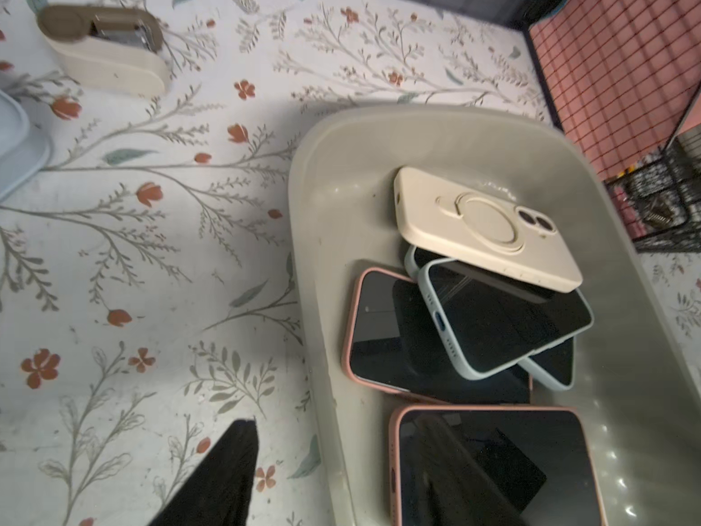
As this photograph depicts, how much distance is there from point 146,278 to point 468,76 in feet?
1.174

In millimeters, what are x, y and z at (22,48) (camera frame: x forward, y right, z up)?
(184, -214, 131)

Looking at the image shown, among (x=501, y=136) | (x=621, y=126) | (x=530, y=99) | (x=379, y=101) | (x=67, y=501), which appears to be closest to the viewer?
(x=67, y=501)

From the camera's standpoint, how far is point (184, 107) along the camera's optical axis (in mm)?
212

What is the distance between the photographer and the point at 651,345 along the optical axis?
0.765 ft

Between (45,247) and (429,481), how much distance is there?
21.7cm

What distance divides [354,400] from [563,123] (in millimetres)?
369

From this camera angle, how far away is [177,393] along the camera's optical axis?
16.5 cm

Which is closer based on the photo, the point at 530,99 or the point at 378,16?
the point at 378,16

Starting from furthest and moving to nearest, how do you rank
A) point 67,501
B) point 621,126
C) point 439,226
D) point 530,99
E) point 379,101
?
point 530,99, point 621,126, point 379,101, point 439,226, point 67,501

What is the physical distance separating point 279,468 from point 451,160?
0.241 m

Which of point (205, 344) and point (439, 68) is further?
point (439, 68)

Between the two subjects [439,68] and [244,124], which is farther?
[439,68]

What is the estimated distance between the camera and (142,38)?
0.196m

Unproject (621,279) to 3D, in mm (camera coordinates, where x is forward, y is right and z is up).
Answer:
(246, 207, -12)

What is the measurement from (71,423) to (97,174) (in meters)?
0.134

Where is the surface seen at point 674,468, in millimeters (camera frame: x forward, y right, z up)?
(223, 221, -132)

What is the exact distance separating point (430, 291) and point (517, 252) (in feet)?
0.270

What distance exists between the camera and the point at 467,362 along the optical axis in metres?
0.184

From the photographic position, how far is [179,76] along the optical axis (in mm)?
218

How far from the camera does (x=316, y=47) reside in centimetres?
27.3

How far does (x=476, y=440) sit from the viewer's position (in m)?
0.191

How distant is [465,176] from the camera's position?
0.277 metres
